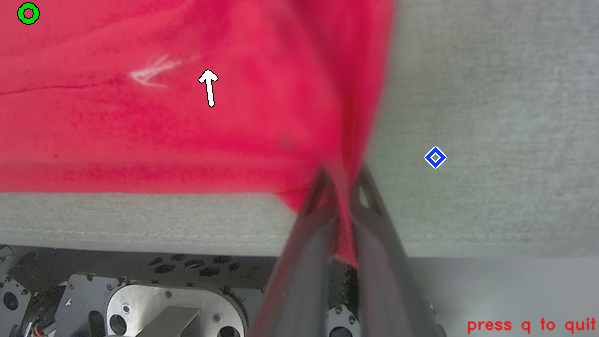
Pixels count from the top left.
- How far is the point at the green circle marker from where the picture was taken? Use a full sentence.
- Relative to the camera, the point at the green circle marker sits at a depth of 4.8 inches.
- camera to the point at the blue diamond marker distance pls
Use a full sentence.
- The point at the blue diamond marker appears at a camera distance of 4.3 inches.
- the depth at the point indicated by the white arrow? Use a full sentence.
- Seen from the camera, the point indicated by the white arrow lies at a depth of 4.6 inches.
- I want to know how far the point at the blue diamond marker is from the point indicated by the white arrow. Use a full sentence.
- Measured in 3D, the distance from the point at the blue diamond marker to the point indicated by the white arrow is 3.5 inches.
